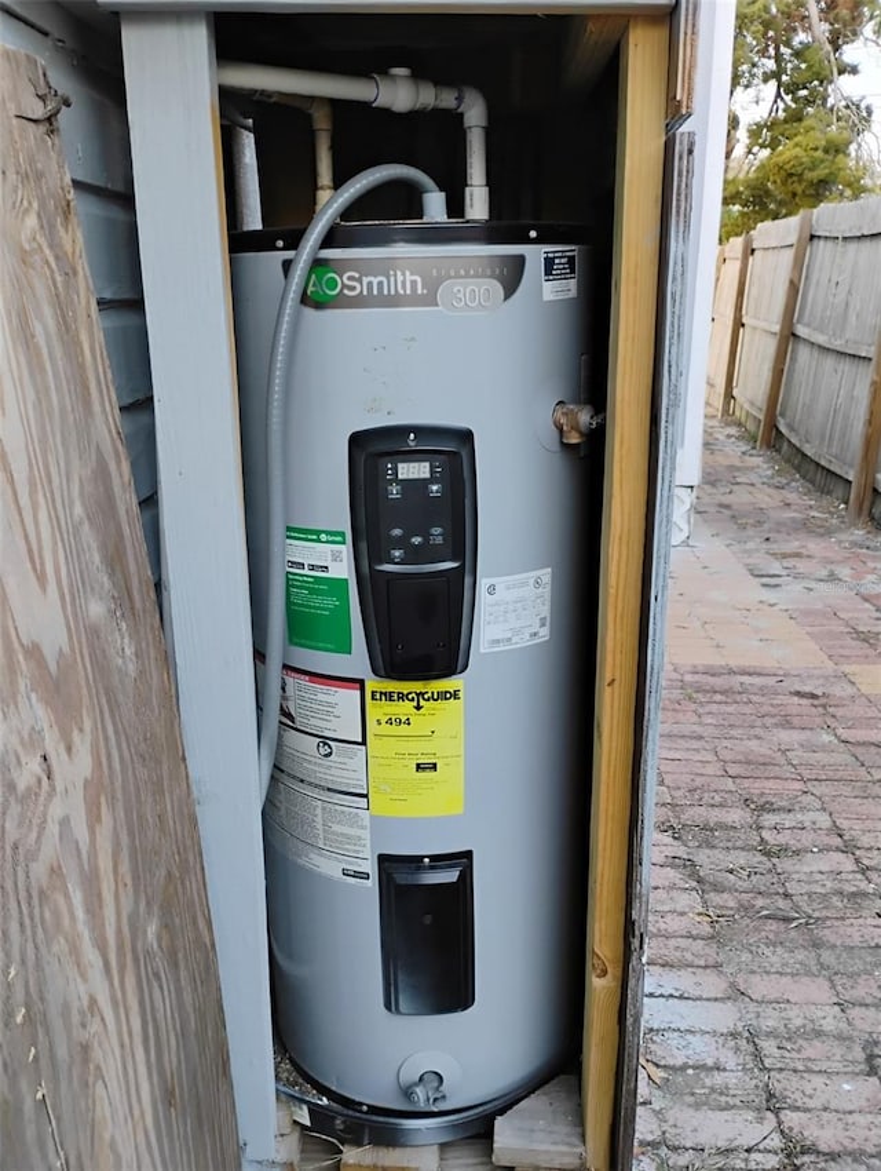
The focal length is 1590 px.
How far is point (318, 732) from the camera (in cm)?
242.8
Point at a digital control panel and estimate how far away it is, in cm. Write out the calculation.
Position in the image: (413, 547)
Edges: (410, 429), (419, 677)
Apparent span = sqrt((419 - 410)^2 + (677 - 429)^2) = 248 px
True span ≈ 35.5 cm
Distance from the camera = focal length * true span / apparent span = 1590 * 35.5 / 248 = 227.6 cm
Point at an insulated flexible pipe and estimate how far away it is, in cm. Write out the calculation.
Position in the image: (277, 427)
Edges: (260, 796), (359, 174)
Apparent span = sqrt((359 - 260)^2 + (796 - 174)^2) = 630 px
True span ≈ 89.5 cm
Distance from the camera = focal length * true span / apparent span = 1590 * 89.5 / 630 = 225.9 cm
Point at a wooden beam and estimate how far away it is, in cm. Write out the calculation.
Position in the image: (204, 509)
Edges: (163, 13), (253, 1153)
Apparent span = sqrt((253 - 163)^2 + (1153 - 13)^2) = 1144 px
True span ≈ 157.8 cm
Distance from the camera = focal length * true span / apparent span = 1590 * 157.8 / 1144 = 219.3 cm
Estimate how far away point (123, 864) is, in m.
2.019
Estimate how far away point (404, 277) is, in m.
2.205
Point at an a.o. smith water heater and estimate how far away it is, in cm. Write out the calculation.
Position in the image: (426, 663)
Edges: (419, 222), (432, 1138)
Apparent span = sqrt((432 - 419)^2 + (1138 - 222)^2) = 916 px
True span ≈ 138.0 cm
Distance from the camera = focal length * true span / apparent span = 1590 * 138.0 / 916 = 239.5 cm
